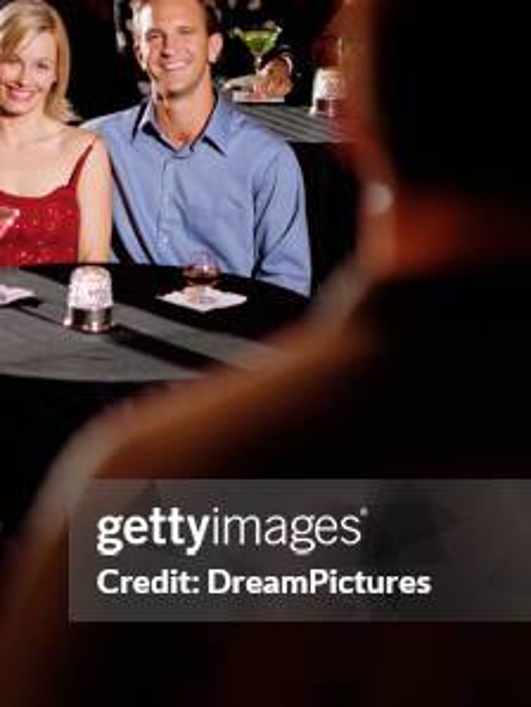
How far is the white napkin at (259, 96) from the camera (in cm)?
597.9
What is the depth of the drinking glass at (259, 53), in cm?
614.1
